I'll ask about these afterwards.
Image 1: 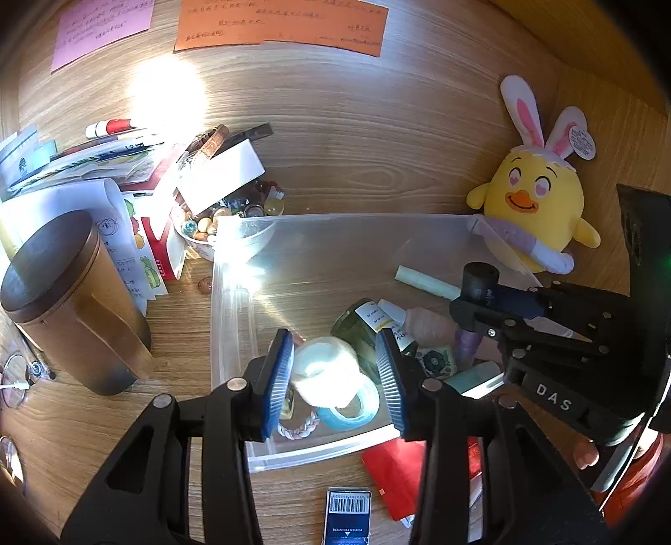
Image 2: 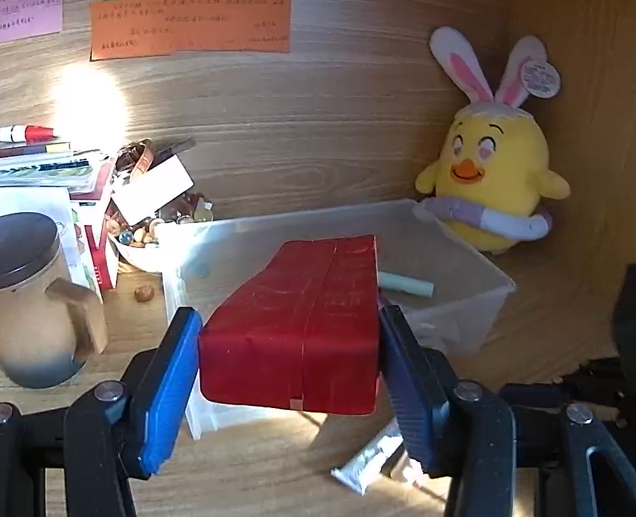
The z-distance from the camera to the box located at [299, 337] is 111 millimeters.
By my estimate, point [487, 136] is 395 millimeters from the camera.
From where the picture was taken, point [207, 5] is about 316 millimeters away.
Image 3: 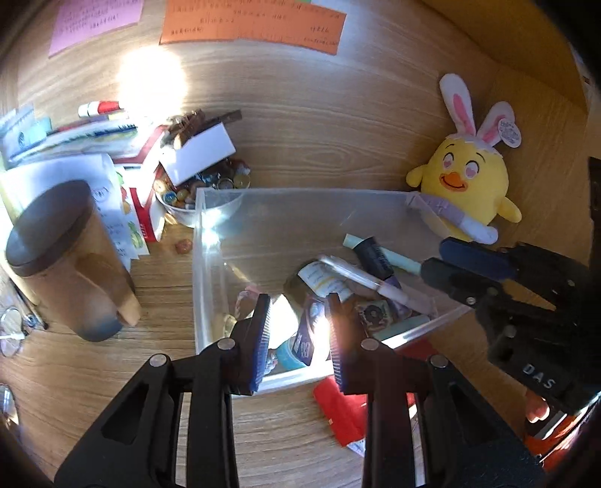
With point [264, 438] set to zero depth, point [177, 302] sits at 66 millimeters.
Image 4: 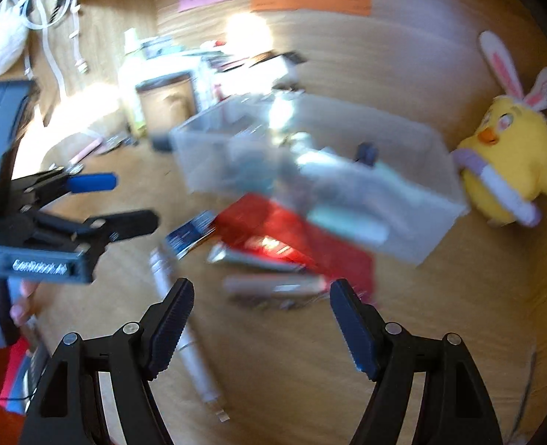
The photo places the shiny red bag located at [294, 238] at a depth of 166 millimeters.
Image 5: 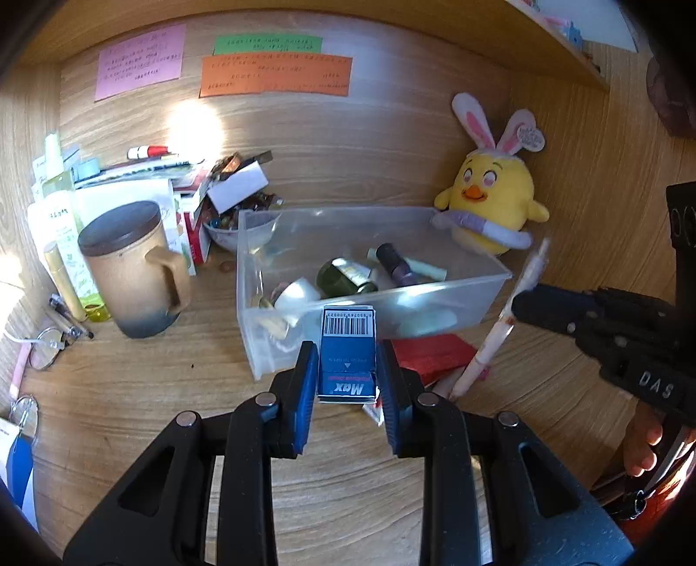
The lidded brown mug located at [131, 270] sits 165 millimeters from the camera.
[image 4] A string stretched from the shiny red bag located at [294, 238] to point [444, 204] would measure 113 millimeters.
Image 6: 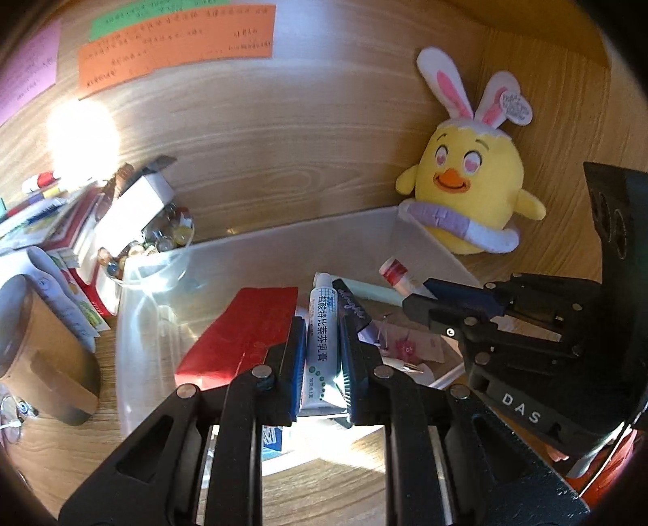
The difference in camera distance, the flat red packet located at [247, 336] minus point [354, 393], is 69 millimeters.
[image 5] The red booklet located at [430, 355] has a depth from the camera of 216 millimeters.
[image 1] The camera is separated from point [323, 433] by 141 millimeters.
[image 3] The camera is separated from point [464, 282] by 104 millimeters.
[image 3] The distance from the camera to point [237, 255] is 238 millimeters.
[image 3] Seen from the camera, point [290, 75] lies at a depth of 223 millimeters.
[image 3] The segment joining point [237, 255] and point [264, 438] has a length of 179 millimeters.
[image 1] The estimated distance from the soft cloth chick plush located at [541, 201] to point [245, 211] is 332 millimeters.
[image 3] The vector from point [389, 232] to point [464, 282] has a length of 204 millimeters.
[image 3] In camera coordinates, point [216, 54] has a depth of 180 millimeters.
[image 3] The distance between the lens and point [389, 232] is 302 millimeters.
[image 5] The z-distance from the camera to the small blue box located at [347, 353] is 121 millimeters.
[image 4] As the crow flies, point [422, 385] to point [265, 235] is 163 millimeters.
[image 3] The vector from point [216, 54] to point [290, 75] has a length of 92 millimeters.
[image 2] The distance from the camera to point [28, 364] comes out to 217 millimeters.
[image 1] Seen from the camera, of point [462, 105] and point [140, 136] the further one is point [462, 105].
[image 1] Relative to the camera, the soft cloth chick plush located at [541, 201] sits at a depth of 230 millimeters.
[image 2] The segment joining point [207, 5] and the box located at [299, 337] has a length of 355 millimeters.
